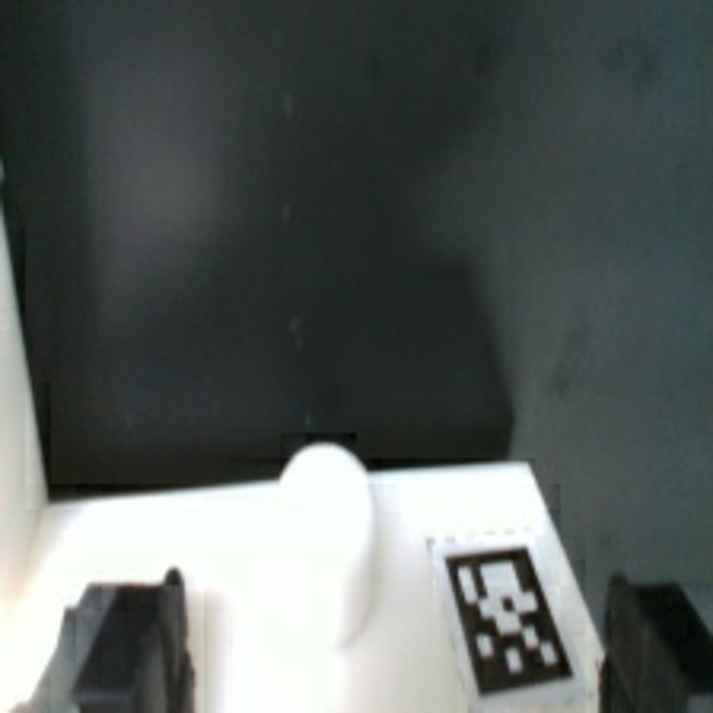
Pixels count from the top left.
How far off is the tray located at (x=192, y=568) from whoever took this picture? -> Its depth is about 9.2cm.
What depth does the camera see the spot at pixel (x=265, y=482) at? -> It's 11.8cm away.
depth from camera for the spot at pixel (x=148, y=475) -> Roughly 10.7cm from the viewpoint.
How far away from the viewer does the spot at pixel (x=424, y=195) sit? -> The depth is 10.4cm.
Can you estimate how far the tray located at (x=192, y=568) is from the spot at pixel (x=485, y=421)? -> Roughly 7.2cm.
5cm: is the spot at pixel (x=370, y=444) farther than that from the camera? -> yes
